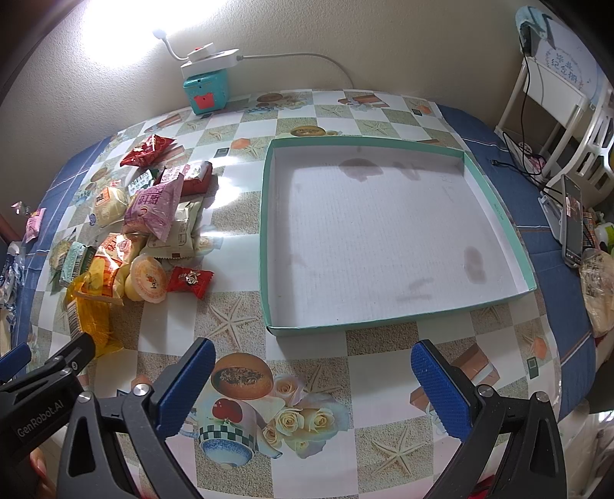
Operator: What's the range from the camera to the point at 133,217 in m? Roughly is fine.
Robot: 0.19 meters
Operator: What's the range from the camera to the empty teal-rimmed white tray at 495,200 in m? Roughly is fine.
Robot: 0.23 meters
Operator: What's the range from the camera to the point at 378,422 in m? Roughly is fine.
Robot: 0.15 meters
Operator: What's the range from the camera to the point at 308,200 in m? Roughly is fine.
Robot: 0.25 meters
Operator: What's the range from the camera to the point at 139,140 in m? Roughly is fine.
Robot: 0.35 meters
Operator: What's the range from the camera to the point at 307,388 in m? Roughly is fine.
Robot: 0.17 meters
Operator: Where along the depth axis is the point at 358,379, counting from the camera in m? Roughly is fine.
Robot: 0.17 meters
Operator: How far is the point at 177,141 from where the picture was taken in m? Roughly is fine.
Robot: 0.32 meters
